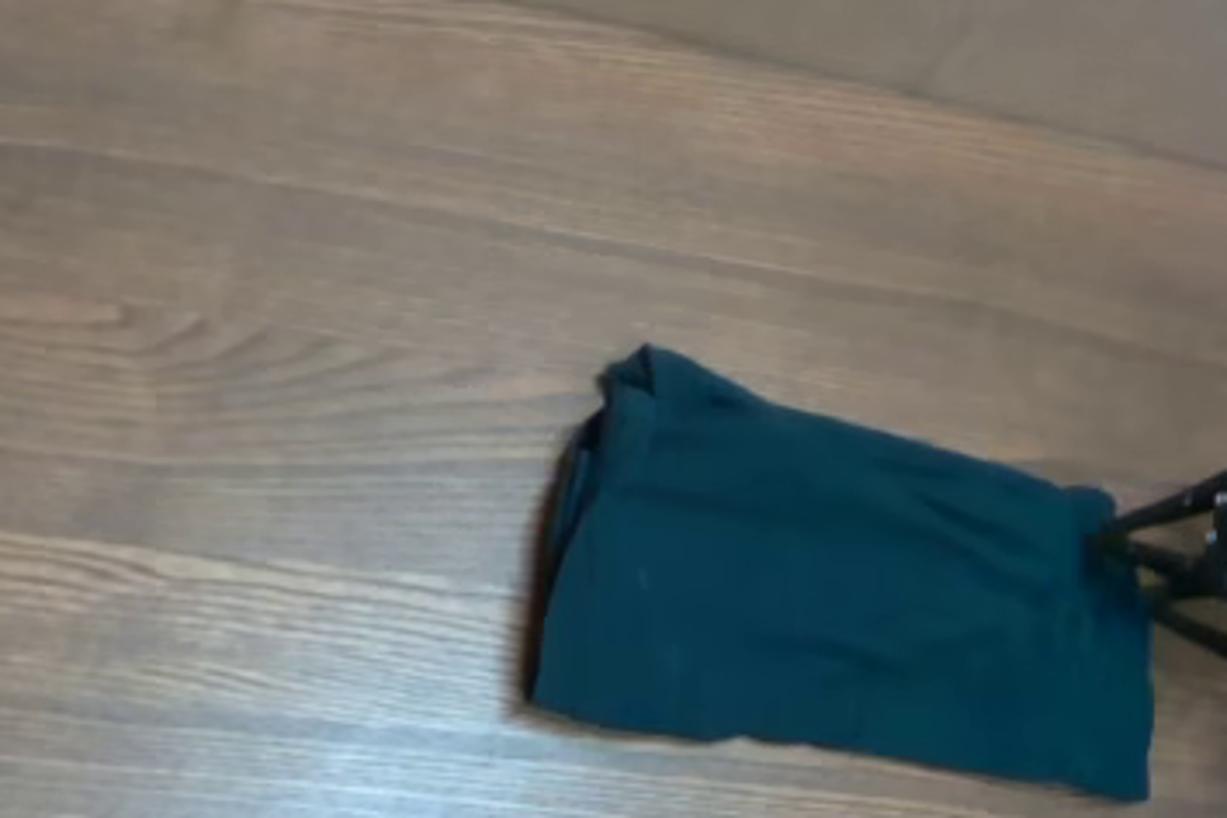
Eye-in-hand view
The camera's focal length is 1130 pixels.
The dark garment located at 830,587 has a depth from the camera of 22.3 in.
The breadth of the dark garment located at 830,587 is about 6.6 in.
